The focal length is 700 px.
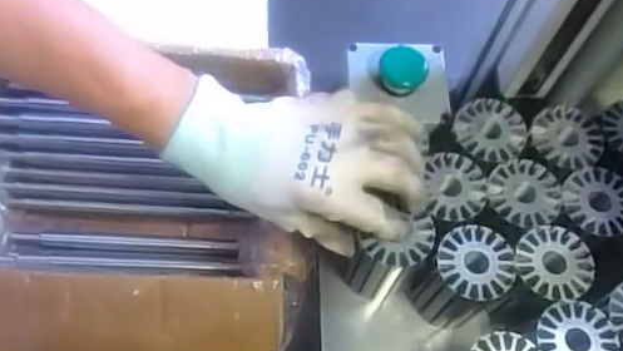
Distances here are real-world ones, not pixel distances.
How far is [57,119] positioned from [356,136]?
0.31 meters

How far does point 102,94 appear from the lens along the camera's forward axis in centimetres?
42.2

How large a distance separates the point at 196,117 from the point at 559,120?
10.94 inches

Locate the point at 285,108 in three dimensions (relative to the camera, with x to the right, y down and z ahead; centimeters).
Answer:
(-1.7, -4.3, 44.7)

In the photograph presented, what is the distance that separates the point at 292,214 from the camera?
450 millimetres

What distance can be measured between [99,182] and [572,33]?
1.364 ft

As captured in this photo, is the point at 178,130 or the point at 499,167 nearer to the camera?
the point at 178,130

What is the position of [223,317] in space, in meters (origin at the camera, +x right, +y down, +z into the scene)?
(-0.067, 0.108, 0.531)

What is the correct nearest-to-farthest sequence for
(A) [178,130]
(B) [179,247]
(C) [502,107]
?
(A) [178,130] < (C) [502,107] < (B) [179,247]

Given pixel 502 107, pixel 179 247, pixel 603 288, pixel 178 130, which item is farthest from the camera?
pixel 179 247

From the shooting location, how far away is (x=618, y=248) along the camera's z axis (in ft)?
1.59

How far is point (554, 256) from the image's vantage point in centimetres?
48.9

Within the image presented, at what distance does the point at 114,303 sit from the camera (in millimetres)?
520

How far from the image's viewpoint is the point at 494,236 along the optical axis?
0.49 meters

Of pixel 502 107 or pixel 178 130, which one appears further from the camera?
pixel 502 107

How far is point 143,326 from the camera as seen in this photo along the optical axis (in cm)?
53.0

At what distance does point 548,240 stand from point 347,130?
6.63 inches

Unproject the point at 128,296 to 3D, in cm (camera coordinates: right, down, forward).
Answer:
(-13.6, 9.0, 51.7)

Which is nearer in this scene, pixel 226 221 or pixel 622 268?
pixel 622 268

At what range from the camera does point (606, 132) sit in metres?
0.54

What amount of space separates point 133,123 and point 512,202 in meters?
0.27

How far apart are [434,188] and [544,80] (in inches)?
4.47

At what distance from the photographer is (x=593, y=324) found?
1.541 ft
